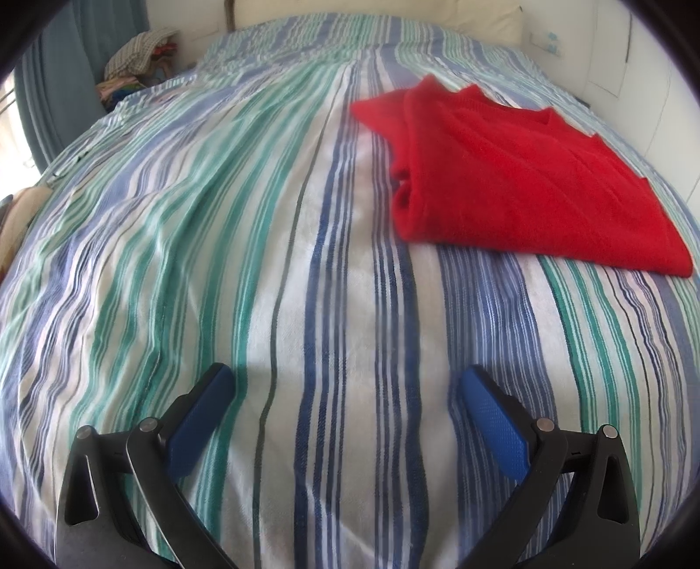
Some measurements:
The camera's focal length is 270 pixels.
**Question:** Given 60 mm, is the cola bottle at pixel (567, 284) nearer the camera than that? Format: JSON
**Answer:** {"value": null}

**Question:** At which pixel can you see a red knitted sweater, and how far away, in mm? Format: JSON
**Answer:** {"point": [521, 175], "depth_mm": 138}

**Question:** Of the surface at (314, 320) and the surface at (424, 68), which is a longer way from the camera? Format: JSON
**Answer:** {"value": "surface at (424, 68)"}

**Question:** camera to the surface at (481, 263) distance pls
Measure in mm. Format: JSON
**Answer:** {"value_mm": 114}

**Question:** Estimate how far the striped bedspread at pixel (263, 245) lies from the surface at (152, 229) in the physical scene. Measure in mm. Format: JSON
**Answer:** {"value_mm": 81}

